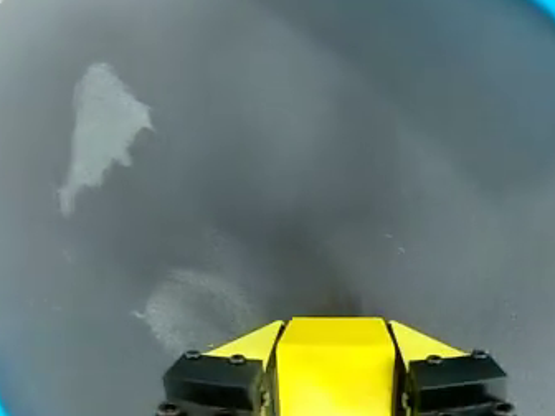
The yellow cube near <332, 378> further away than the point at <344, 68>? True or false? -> False.
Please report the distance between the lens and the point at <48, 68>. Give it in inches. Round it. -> 7
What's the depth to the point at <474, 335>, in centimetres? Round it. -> 11
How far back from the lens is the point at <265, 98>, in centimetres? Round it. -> 13
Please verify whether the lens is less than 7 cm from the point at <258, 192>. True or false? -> False.
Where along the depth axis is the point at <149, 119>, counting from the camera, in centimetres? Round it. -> 14
